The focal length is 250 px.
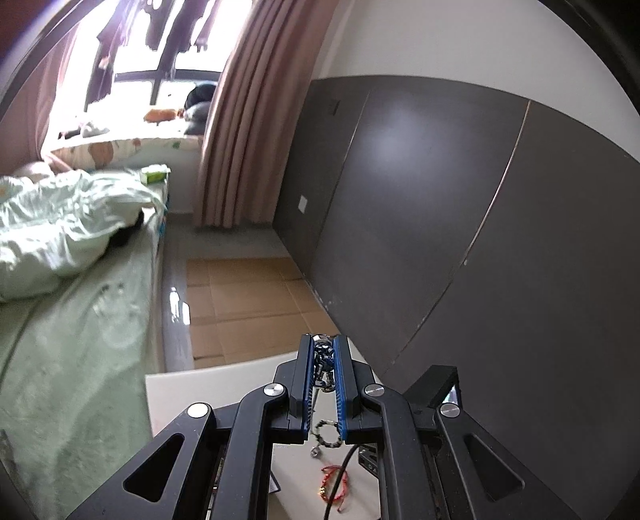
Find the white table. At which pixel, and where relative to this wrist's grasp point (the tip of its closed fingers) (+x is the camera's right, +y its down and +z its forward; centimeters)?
(208,384), offset (-19.5, 14.9, 23.4)

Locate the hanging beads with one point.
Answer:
(326, 436)

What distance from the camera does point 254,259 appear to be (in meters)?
1.492

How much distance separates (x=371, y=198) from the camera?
0.956 m

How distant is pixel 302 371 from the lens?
0.083 metres

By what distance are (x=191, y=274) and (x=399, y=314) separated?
1.063 meters

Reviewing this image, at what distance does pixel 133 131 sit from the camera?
1.139 m

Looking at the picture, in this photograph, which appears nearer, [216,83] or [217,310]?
[217,310]

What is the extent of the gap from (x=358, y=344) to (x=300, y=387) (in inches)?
41.23

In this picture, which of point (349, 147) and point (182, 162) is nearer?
point (349, 147)

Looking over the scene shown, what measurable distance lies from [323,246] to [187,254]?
0.820 metres

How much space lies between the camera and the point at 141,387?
0.312 meters

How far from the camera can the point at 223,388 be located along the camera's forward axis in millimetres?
371

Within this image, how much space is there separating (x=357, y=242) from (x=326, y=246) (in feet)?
0.804

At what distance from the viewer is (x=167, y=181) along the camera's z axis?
1.069 meters

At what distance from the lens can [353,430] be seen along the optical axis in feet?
0.200

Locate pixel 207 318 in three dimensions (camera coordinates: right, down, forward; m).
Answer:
(-0.520, 0.181, 1.024)

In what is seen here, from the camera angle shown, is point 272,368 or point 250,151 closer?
point 272,368

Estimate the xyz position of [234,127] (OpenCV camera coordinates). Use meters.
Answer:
(-0.522, -0.903, 1.204)

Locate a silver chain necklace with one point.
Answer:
(322, 362)
